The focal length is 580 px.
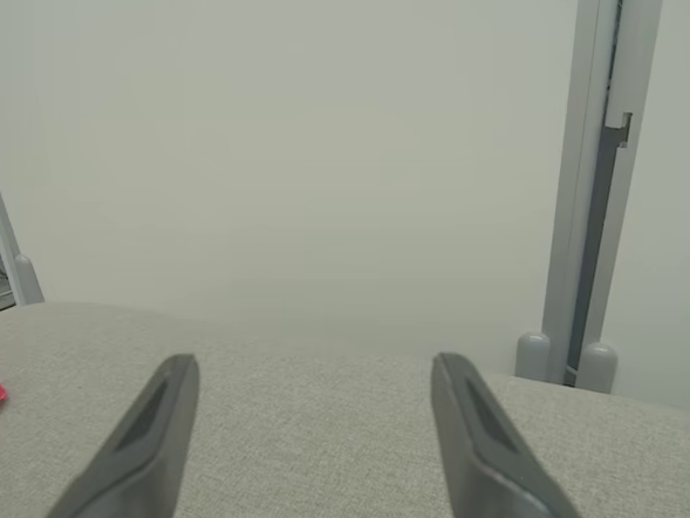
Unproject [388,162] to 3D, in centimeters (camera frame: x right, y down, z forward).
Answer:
(5.2, -11.8, 73.7)

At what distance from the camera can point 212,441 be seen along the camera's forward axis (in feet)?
1.168

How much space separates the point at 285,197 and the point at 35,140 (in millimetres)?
496

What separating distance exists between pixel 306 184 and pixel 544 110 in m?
0.309

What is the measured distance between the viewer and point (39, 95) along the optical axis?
94.2cm

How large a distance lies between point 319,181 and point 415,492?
0.536 metres

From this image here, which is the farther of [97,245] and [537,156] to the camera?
[97,245]

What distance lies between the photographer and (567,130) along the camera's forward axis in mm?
644

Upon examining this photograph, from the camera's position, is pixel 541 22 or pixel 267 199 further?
pixel 267 199

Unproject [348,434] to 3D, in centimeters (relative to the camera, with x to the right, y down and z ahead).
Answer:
(0.2, 11.1, 35.9)

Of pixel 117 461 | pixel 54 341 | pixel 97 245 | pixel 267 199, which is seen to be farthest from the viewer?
pixel 97 245

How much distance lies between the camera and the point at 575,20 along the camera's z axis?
1.983 ft

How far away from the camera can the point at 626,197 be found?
640mm

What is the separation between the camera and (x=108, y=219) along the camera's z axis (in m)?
0.986

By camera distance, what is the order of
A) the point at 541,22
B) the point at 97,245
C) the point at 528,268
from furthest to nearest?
the point at 97,245, the point at 528,268, the point at 541,22

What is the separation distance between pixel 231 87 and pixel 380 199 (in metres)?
0.251

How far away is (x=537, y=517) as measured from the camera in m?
0.074

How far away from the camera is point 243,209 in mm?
857

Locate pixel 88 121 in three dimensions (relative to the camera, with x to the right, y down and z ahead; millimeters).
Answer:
(-410, -219, 918)

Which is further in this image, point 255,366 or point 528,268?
point 528,268

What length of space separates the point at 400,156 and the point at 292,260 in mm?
230

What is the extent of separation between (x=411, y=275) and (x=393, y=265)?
0.094 ft

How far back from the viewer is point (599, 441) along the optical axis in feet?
1.164
